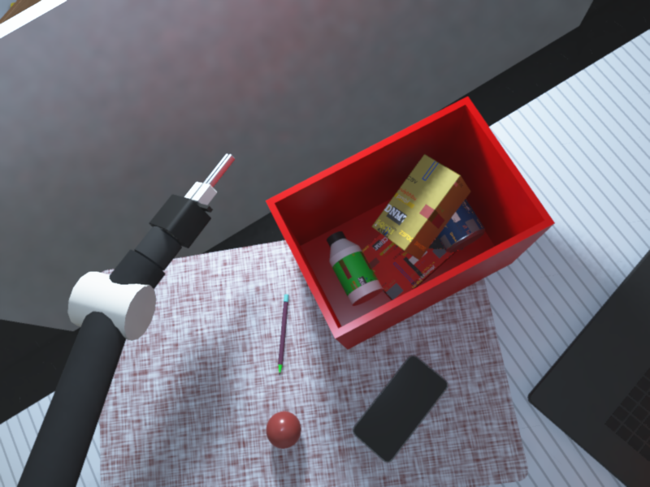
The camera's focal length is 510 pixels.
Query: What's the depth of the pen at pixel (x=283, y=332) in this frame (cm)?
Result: 83.2 cm
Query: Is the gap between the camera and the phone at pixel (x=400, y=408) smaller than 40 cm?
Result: no
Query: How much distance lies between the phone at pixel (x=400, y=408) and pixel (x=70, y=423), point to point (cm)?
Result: 45.6 cm
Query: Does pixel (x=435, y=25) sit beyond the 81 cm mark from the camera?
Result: yes
